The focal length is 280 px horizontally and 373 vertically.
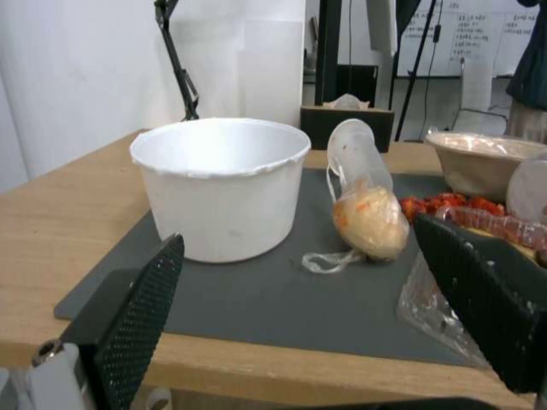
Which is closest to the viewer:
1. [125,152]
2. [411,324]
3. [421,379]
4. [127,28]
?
[421,379]

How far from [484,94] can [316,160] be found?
212.8cm

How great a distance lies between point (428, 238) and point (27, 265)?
1.255ft

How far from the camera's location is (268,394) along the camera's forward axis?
0.680 ft

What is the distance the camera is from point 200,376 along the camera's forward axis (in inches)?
8.24

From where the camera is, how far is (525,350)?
6.7cm

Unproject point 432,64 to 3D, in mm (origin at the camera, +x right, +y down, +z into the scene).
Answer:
(1318, -909, 2312)

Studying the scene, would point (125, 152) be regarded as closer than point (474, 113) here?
Yes

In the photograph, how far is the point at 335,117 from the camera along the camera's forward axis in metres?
0.660

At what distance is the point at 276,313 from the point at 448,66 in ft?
8.903

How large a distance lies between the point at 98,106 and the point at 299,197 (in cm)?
71.0

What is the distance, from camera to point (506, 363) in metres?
0.073

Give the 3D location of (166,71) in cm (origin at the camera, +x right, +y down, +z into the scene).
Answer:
(-30.3, -29.0, 77.8)

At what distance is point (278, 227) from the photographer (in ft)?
1.061

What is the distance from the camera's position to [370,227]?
298 millimetres

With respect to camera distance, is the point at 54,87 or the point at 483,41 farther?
the point at 483,41

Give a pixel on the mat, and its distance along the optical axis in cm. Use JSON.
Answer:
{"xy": [257, 297], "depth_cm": 26.8}

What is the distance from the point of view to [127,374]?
0.078 meters
